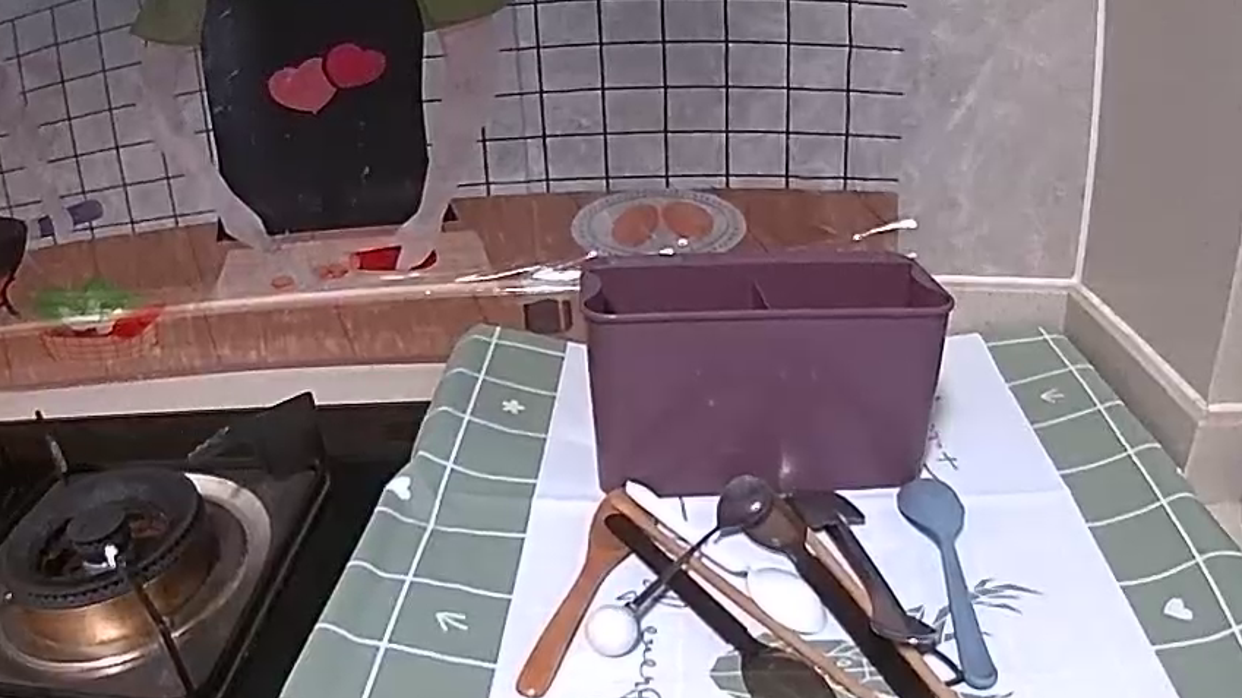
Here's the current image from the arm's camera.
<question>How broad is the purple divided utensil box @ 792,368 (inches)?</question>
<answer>The purple divided utensil box @ 792,368: about 7.1 in.</answer>
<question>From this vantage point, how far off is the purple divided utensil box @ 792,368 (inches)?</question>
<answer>Around 17.3 in.</answer>
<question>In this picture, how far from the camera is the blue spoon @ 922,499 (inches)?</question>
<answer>Maybe 17.9 in.</answer>
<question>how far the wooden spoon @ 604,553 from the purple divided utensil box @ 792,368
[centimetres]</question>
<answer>~13.1 cm</answer>
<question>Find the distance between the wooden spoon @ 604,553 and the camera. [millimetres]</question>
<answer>It's about 440 mm away.</answer>
